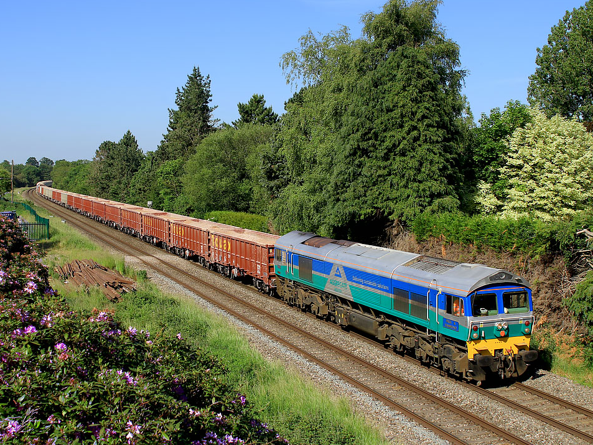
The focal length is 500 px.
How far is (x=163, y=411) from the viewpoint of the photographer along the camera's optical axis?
554 centimetres

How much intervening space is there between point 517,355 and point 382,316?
4.18 meters

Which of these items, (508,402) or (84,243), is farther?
(84,243)

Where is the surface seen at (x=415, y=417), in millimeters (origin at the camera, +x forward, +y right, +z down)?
(11413, 2698, 4432)

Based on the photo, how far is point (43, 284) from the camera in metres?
8.78

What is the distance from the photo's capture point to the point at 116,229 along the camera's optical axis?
2007 inches

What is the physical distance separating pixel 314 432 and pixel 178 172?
57.5 meters

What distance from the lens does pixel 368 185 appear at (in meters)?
25.7

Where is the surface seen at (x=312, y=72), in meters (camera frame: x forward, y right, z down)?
(33.10, 0.99, -9.85)

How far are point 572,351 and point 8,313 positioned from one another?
15.5 meters

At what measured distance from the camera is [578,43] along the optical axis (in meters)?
44.8

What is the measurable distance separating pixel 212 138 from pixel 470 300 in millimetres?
40990

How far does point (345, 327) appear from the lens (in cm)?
1847

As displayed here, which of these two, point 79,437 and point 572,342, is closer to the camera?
point 79,437

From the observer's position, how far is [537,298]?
1779 centimetres

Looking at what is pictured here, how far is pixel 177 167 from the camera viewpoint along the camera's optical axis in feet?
213

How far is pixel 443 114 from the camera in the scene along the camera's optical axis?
24961mm

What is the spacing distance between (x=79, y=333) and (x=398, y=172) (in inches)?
803

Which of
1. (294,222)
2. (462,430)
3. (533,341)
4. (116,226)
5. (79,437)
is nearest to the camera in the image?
(79,437)

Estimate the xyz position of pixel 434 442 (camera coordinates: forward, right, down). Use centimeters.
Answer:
(1036, 283, 452)

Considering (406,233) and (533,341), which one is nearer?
(533,341)

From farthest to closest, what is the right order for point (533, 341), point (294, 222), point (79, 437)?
point (294, 222) > point (533, 341) > point (79, 437)

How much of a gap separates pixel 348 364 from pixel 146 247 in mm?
27710
